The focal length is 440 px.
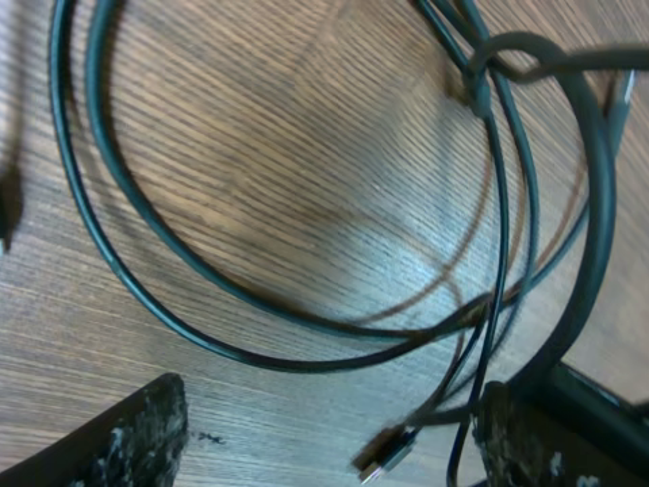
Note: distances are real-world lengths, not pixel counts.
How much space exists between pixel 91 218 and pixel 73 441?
0.265ft

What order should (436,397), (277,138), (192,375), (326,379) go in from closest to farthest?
(277,138) < (192,375) < (326,379) < (436,397)

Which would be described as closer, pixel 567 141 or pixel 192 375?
pixel 192 375

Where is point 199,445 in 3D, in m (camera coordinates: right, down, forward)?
(-0.051, 0.082, 0.179)

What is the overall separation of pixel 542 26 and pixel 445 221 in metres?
0.083

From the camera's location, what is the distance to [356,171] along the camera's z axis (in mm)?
159

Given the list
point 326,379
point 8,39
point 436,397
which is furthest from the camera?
point 436,397

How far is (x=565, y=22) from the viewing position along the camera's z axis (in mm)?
168

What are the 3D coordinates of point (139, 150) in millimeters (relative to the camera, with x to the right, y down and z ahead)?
(-54, -27, 130)

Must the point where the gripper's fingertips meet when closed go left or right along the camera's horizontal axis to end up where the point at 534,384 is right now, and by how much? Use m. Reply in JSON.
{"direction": "right", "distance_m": 0.044}

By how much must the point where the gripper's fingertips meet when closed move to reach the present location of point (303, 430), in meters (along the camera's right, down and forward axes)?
(-0.011, 0.050, 0.102)

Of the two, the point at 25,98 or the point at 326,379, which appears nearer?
the point at 25,98

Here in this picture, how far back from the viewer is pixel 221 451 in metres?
0.184

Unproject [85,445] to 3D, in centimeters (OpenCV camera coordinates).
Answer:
(-3.4, 2.9, 6.3)

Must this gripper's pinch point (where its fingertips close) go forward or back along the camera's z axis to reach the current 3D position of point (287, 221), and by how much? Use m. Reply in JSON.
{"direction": "forward", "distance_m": 0.061}

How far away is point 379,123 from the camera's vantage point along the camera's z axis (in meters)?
0.155

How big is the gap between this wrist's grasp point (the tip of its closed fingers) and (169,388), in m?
0.034

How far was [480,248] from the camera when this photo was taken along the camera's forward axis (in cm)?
19.7

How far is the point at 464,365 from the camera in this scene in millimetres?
224

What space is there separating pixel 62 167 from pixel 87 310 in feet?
0.152

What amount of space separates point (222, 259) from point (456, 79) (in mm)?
107

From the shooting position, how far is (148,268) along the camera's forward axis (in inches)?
5.66

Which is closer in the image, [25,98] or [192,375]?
[25,98]

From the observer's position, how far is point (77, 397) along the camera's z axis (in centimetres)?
15.1

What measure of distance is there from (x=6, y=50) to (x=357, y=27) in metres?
0.096

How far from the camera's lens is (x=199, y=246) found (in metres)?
0.148

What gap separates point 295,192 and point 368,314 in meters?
0.065
